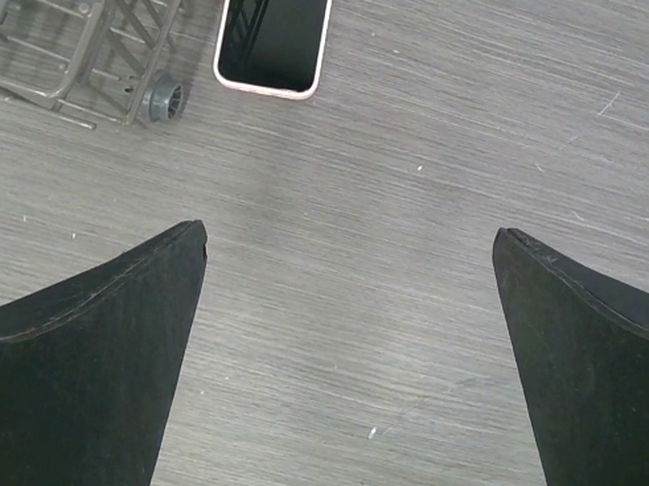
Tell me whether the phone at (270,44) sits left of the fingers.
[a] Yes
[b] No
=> [a] Yes
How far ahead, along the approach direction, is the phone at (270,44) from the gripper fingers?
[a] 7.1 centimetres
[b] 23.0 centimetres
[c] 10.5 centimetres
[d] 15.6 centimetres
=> [b] 23.0 centimetres
